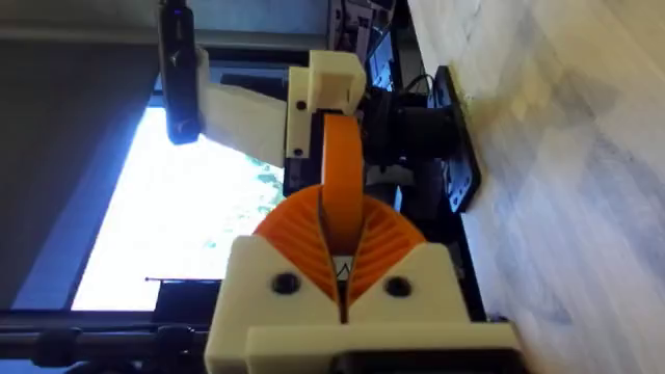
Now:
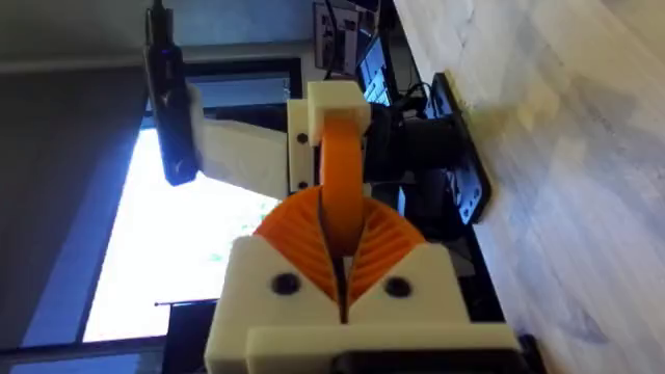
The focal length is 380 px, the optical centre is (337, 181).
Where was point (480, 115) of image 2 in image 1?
[477, 106]
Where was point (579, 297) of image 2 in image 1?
[551, 280]
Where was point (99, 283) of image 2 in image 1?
[92, 252]
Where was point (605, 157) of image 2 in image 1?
[586, 144]
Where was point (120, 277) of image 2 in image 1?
[113, 251]
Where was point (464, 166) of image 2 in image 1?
[458, 156]
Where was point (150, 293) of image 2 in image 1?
[142, 268]
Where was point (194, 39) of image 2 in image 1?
[210, 24]
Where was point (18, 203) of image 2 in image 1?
[19, 167]
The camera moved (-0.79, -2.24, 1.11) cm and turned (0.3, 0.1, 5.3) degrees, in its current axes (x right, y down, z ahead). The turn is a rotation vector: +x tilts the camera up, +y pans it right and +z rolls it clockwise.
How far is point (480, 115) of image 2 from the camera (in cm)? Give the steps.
Same point in image 1: (477, 106)
Lens distortion: small
Corrected for the turn = (477, 106) rotated by (-0.3, -0.1, -5.3) degrees = (469, 96)
Shift in y = 96 - 115 = -19 px
Pixels from centre = 96 - 181 = -85 px
Depth = (focal length * move down - pixels from centre * move ahead) / shift = (380 * (-2.24) - (-85) * 1.11) / (-19) = (-851.2 - (-94.35)) / (-19) = -756.85 / (-19) = 39.8 cm
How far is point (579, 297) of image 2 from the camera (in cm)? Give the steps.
Same point in image 1: (551, 280)
Lens distortion: small
Corrected for the turn = (551, 280) rotated by (-0.3, -0.1, -5.3) degrees = (559, 262)
Shift in y = 262 - 297 = -35 px
Pixels from centre = 262 - 181 = 81 px
Depth = (focal length * move down - pixels from centre * move ahead) / shift = (380 * (-2.24) - 81 * 1.11) / (-35) = (-851.2 - 89.91) / (-35) = -941.11 / (-35) = 26.9 cm
